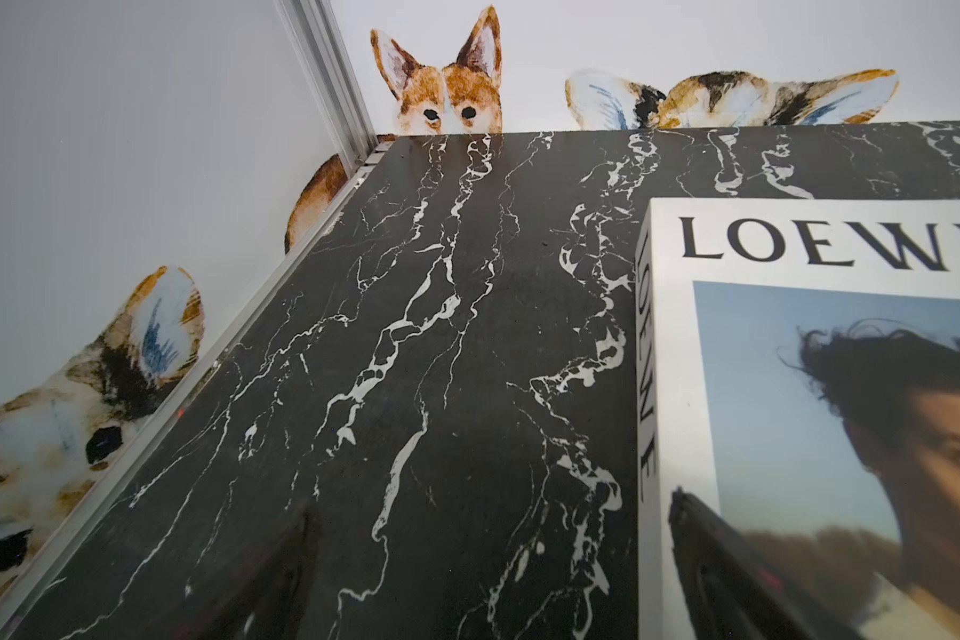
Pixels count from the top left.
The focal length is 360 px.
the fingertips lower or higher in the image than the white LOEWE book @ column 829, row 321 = lower
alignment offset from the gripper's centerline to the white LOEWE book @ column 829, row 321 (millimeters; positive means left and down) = [-129, -21]
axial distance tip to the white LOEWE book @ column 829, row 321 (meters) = 0.062
